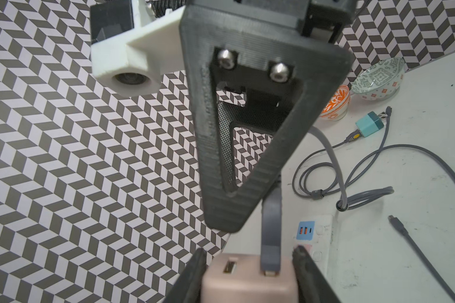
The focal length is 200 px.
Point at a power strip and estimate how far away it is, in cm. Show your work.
Location: (314, 231)
Endpoints: (294, 240), (330, 245)
Size in the image = √((330 − 294)² + (245 − 240)²) = 36 px
Actual size ≈ 7.2 cm
Distance from the camera = focal length × actual size / size in the image = 200 × 7.2 / 36 = 40.0 cm
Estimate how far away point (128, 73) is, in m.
0.12
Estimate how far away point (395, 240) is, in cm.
28.2
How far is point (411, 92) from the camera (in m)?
0.44
